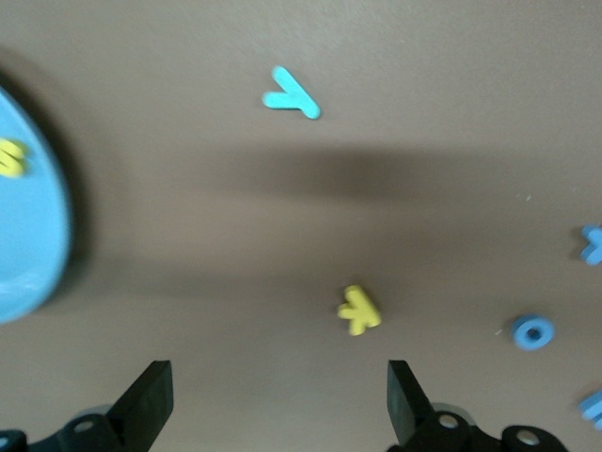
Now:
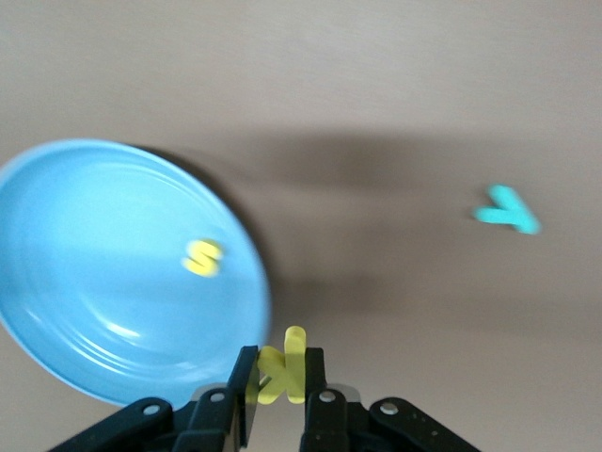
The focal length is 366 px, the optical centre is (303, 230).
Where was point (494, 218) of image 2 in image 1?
[282, 104]
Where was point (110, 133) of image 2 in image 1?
out of view
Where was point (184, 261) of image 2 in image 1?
out of view
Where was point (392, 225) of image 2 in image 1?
[189, 117]
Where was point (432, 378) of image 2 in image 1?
[259, 282]
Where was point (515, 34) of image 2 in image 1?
out of view
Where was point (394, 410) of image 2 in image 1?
on the gripper
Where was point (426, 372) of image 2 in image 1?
[252, 276]
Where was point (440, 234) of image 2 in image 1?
[236, 123]
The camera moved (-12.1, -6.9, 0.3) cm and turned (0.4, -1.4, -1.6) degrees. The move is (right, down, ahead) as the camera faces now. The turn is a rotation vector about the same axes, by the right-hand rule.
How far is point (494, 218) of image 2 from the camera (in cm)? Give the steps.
Same point in image 1: (282, 104)
Lens distortion: small
Corrected for the turn = (282, 104) rotated by (-0.4, 1.4, 1.6) degrees = (294, 107)
Disparity in x = 294 - 494 = -200 px
Pixels from centre = 294 - 303 = -9 px
Depth = (focal length · move right - pixels from centre · move ahead) / disparity = (366 · (-12.1) - (-9) · 0.3) / (-200) = (-4428.6 - (-2.7)) / (-200) = -4425.9 / (-200) = 22.1 cm
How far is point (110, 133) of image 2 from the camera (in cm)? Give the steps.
Same point in image 1: out of view, so can't triangulate
Depth by eye ≈ 22.9 cm
